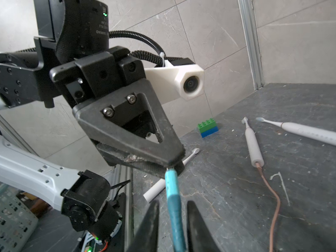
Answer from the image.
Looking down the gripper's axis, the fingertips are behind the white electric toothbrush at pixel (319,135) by 7.8 inches.
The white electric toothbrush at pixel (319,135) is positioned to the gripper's right.
